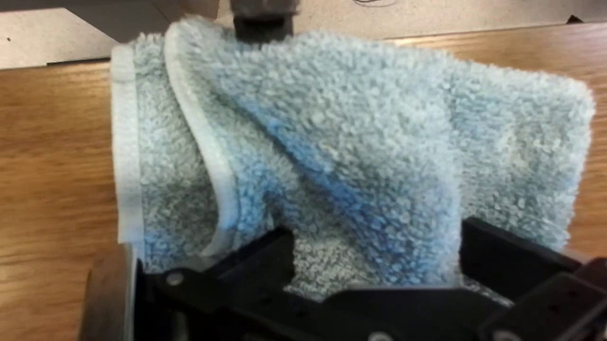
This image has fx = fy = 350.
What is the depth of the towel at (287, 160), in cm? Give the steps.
Real span ≈ 17.0 cm
Edge pixels: (112, 132), (572, 206)
Apparent span = sqrt((572 - 112)^2 + (206 - 132)^2) = 466 px
Distance from the camera = focal length * real span / apparent span = 350 * 17.0 / 466 = 12.8 cm
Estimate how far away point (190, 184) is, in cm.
12.7
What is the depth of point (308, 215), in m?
0.130
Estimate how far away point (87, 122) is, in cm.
13.2
